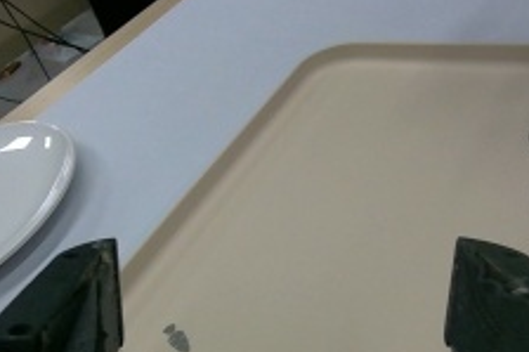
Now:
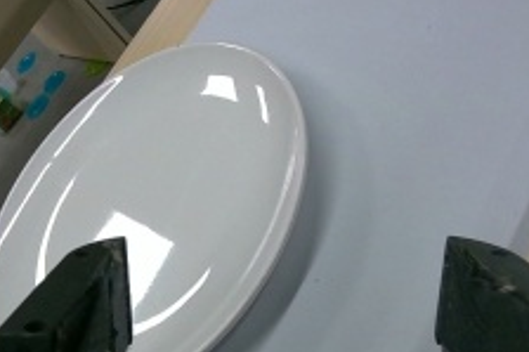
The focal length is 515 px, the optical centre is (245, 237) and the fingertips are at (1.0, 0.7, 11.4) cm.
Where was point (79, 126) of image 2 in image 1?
out of view
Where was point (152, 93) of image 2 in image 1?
out of view
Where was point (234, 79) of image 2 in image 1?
[34, 137]
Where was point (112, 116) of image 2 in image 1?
out of view
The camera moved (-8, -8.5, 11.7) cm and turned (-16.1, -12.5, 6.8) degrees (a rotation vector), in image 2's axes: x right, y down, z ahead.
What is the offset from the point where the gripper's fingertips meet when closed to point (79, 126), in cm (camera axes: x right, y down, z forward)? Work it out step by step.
In image 1: out of view, so can't triangulate
Estimated depth ≈ 30.4 cm
Right of the camera = (x - centre x) × depth / focal length = (79 - 245) × 30.4 / 515 = -9.8 cm
Down from the camera = (y - centre y) × depth / focal length = (126 - 237) × 30.4 / 515 = -6.6 cm
From the fingertips = (right, down, depth) - fingertips = (-9.8, -6.6, 30.4) - (1.0, 0.7, 11.4) = (-10.8, -7.3, 19.0) cm
Would the fingertips close on that exact spot? no
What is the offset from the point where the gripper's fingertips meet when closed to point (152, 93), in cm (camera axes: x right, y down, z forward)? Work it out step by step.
In image 1: out of view, so can't triangulate
Estimated depth ≈ 29.3 cm
Right of the camera = (x - centre x) × depth / focal length = (152 - 245) × 29.3 / 515 = -5.3 cm
Down from the camera = (y - centre y) × depth / focal length = (93 - 237) × 29.3 / 515 = -8.2 cm
From the fingertips = (right, down, depth) - fingertips = (-5.3, -8.2, 29.3) - (1.0, 0.7, 11.4) = (-6.3, -8.9, 17.9) cm
Would the fingertips close on that exact spot? no
